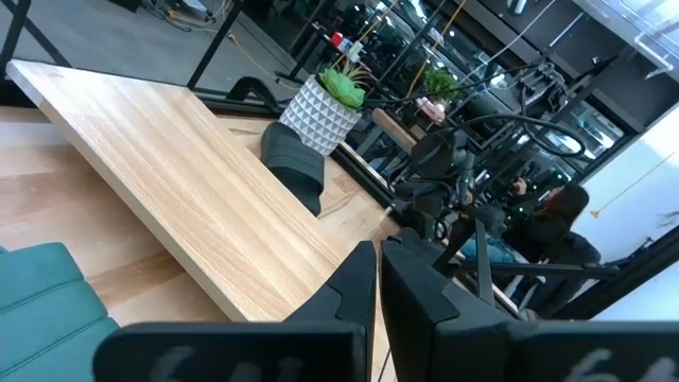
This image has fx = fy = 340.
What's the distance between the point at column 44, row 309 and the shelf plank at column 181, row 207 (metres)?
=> 0.14
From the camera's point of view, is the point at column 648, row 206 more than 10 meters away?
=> No.
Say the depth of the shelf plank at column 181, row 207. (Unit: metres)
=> 0.28
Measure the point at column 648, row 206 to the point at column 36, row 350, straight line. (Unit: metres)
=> 5.57
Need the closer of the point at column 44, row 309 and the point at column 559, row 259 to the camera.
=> point at column 44, row 309
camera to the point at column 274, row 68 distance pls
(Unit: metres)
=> 4.38
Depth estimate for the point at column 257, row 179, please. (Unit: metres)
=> 0.40
